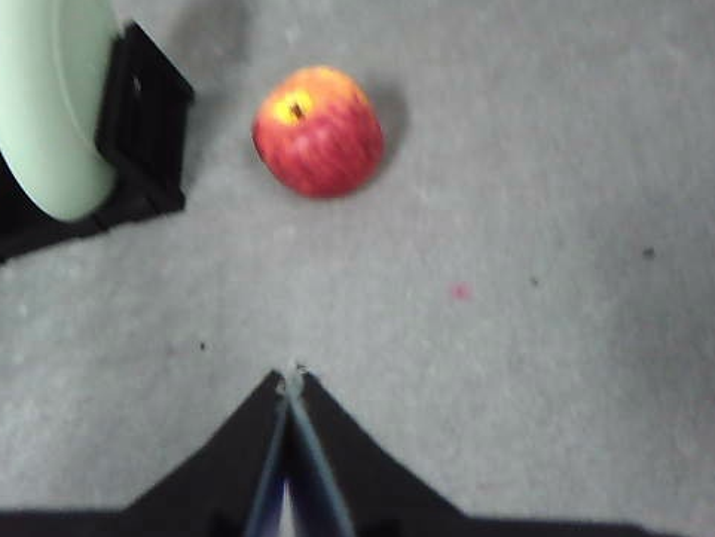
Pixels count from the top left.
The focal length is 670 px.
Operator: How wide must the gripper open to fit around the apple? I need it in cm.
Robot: 6.8
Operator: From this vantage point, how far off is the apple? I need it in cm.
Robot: 36.9
